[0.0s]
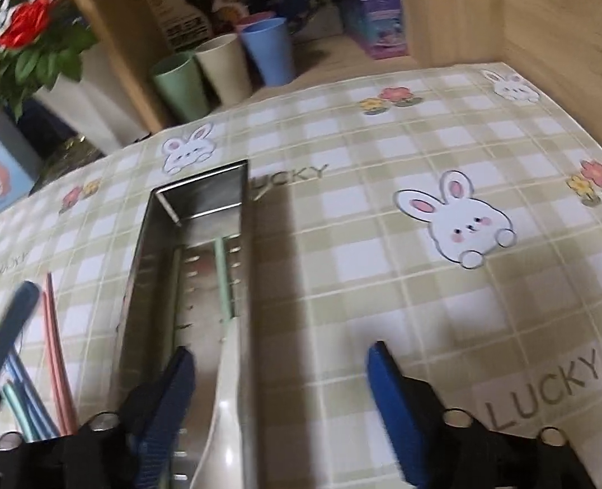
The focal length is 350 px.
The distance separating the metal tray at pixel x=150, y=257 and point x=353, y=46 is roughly 54.6 cm.
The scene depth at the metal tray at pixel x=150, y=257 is 26.0 cm.
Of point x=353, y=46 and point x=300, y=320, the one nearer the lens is point x=300, y=320.
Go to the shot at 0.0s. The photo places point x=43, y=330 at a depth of 27.6 cm.
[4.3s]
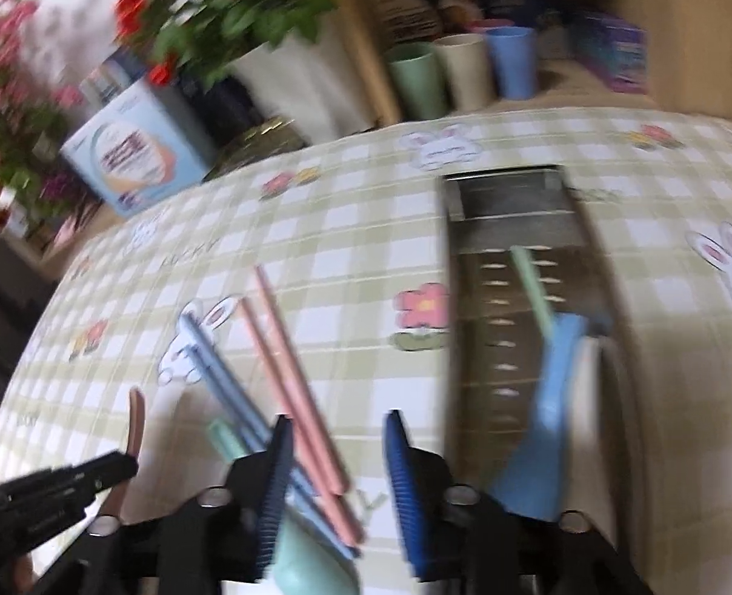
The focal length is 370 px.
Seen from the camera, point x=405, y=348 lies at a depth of 23.7 cm.
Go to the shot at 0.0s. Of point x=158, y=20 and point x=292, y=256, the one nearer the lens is point x=292, y=256.
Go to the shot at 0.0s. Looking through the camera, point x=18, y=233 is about 42.0 cm away.
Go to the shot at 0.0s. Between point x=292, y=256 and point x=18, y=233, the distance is 47.4 cm.
